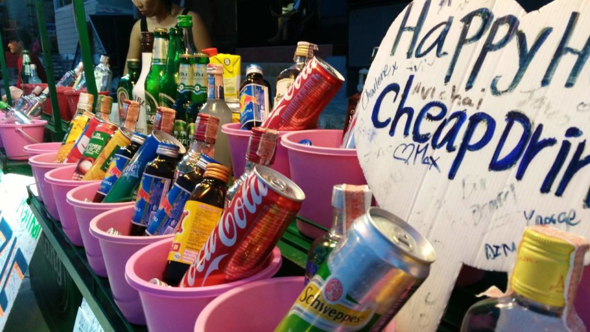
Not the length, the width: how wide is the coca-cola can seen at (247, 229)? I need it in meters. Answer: A grasp on the coca-cola can seen at (247, 229) requires a jaw opening of about 0.055 m.
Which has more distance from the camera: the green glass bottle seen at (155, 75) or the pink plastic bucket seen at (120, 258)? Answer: Looking at the pink plastic bucket seen at (120, 258) and the green glass bottle seen at (155, 75), the one further back is the green glass bottle.
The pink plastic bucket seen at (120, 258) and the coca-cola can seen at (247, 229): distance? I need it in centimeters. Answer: The coca-cola can seen at (247, 229) lies at a distance from the pink plastic bucket seen at (120, 258) of about 16.9 cm.
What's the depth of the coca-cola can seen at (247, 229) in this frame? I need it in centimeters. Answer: The distance from the camera to the coca-cola can seen at (247, 229) is 53.1 cm.
